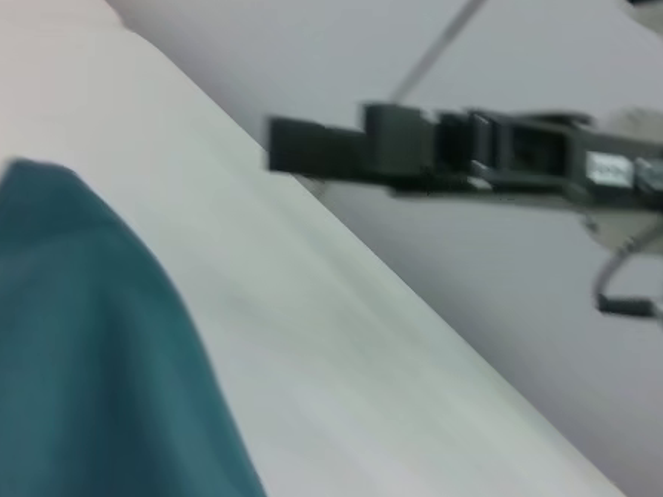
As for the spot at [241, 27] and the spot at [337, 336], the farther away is the spot at [241, 27].
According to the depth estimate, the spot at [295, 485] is 38.9 cm from the camera.
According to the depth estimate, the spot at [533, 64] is 71.2 cm from the camera.
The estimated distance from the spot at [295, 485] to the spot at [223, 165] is 30.9 cm.
